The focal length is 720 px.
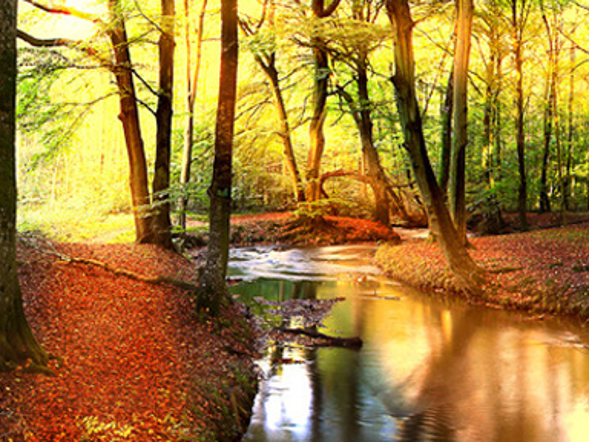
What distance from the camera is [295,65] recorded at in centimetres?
2395

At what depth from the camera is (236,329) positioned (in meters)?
10.6

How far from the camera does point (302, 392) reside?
28.1ft

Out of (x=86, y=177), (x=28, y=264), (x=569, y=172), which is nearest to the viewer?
(x=28, y=264)

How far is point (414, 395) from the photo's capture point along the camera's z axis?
860 cm

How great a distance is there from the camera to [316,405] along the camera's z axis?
8.12m

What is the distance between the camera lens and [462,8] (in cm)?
1408

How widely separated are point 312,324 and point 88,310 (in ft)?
13.9

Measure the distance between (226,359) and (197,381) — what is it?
1.32 metres

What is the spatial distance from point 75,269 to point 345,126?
22.5 metres

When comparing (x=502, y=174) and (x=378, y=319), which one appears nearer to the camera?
(x=378, y=319)

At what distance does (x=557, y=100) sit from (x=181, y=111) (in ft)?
48.5

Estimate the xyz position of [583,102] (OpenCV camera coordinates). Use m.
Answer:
(11.64, -4.80, 27.53)

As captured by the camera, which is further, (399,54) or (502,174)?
(502,174)

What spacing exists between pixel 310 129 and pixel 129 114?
9.38m

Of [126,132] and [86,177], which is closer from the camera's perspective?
[126,132]

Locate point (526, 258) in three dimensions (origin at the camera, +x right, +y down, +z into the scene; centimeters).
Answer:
(543, 88, 1615)

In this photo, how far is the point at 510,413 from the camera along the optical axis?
306 inches

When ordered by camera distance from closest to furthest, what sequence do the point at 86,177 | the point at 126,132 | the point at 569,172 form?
the point at 126,132 → the point at 569,172 → the point at 86,177

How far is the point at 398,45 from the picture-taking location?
13.9 metres

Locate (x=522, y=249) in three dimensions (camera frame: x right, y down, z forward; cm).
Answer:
(594, 74, 1806)

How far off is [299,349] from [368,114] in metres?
13.9

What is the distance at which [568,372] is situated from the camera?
9.12 metres
